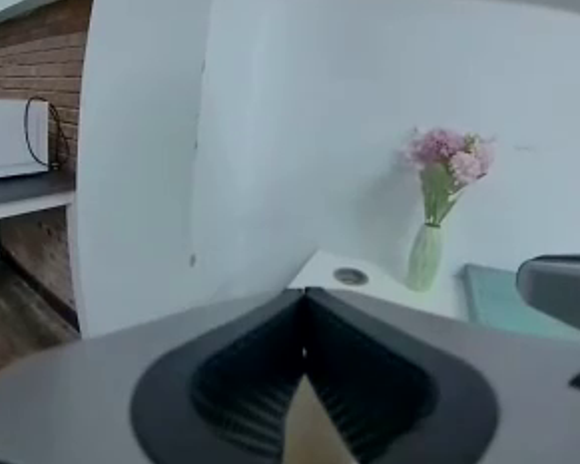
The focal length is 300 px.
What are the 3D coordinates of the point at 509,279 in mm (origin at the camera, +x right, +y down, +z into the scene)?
(394, 107, 491)

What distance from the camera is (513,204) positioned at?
48.9cm

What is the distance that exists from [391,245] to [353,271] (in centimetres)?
9.6

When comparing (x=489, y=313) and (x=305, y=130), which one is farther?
(x=305, y=130)

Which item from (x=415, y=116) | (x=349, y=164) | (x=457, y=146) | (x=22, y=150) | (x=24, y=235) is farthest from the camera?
(x=24, y=235)

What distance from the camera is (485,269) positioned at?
530 millimetres

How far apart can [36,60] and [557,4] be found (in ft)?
5.810

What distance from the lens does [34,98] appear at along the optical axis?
100.8cm

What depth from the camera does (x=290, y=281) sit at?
0.722m

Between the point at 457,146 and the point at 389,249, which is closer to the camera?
the point at 457,146

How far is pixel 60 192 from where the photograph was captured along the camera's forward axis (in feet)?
2.756

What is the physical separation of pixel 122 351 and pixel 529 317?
1.678ft

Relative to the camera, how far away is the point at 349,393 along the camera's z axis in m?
0.095

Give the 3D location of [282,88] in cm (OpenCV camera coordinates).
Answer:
(-1.8, -30.1, 58.3)

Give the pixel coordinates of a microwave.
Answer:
(2, 142)

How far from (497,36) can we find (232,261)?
2.410 feet

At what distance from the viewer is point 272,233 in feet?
2.308

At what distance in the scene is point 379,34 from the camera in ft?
1.554
